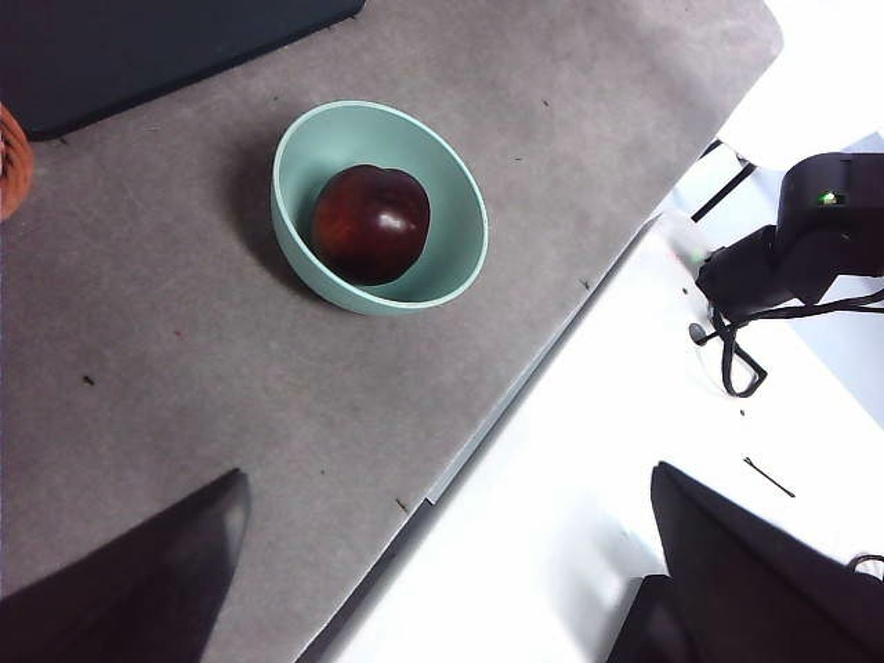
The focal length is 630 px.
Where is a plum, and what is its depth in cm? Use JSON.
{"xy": [369, 223], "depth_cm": 31.6}
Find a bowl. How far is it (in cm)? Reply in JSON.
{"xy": [297, 154], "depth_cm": 32.7}
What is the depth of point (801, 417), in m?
0.53
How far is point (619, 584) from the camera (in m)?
0.38
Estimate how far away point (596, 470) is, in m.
0.40
